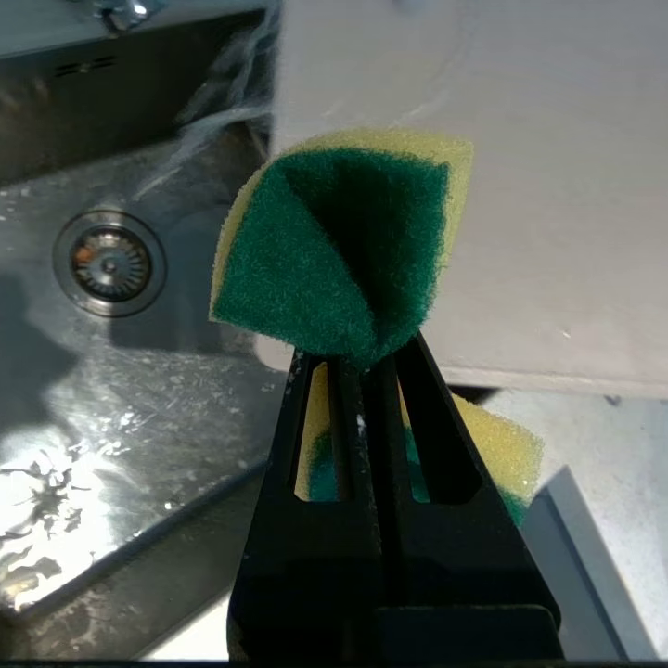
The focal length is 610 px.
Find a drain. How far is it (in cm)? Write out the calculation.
Location: (107, 253)
Edge pixels: (55, 263), (163, 263)
Apparent size = 163 - 55 = 108 px
True size ≈ 11.4 cm
Depth = focal length × true size / apparent size = 610 × 11.4 / 108 = 64.4 cm
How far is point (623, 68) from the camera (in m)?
0.351
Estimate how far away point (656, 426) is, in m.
0.701
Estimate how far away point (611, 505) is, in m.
0.633
